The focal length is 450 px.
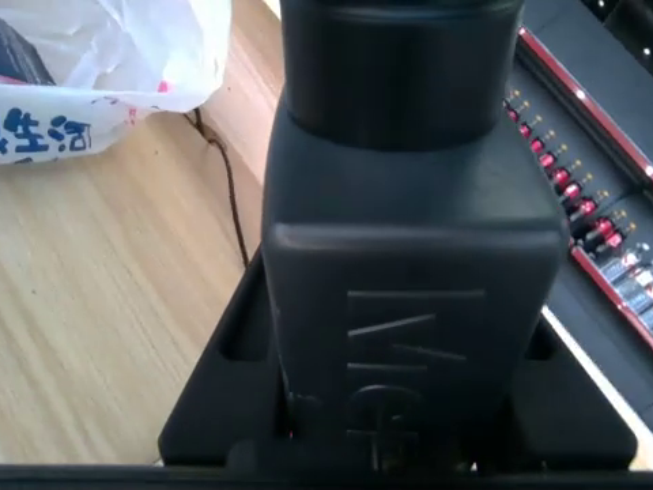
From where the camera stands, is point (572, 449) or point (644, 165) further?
point (644, 165)

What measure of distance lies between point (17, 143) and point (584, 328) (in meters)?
2.047

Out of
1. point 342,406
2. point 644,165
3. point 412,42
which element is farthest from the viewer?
point 644,165

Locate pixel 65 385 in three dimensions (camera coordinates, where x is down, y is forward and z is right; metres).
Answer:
(0.057, 0.180, -0.104)

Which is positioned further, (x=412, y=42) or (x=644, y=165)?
(x=644, y=165)

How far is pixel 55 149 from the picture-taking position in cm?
25.7

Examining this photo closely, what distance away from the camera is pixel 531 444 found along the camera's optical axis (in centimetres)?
6.7

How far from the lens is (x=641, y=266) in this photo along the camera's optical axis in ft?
5.265

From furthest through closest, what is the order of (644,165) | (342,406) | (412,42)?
(644,165) → (342,406) → (412,42)

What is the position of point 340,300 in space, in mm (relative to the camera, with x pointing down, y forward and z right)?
(7, 59, 2)

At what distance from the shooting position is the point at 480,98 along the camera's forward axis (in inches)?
2.35

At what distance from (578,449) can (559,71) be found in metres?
1.972

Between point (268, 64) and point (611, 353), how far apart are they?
188.6 centimetres

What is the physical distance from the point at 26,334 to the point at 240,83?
0.429 m

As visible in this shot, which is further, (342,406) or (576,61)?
(576,61)

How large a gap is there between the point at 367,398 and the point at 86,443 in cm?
14.9

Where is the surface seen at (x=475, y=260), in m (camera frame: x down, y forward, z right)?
(0.002, 0.054, 0.018)

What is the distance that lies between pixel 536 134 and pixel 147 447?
6.144 ft

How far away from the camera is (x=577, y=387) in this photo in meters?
0.077

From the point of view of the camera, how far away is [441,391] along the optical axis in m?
0.071

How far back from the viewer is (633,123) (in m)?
1.683

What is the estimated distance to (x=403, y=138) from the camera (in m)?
0.061

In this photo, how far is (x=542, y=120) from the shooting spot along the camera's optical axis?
5.692 feet
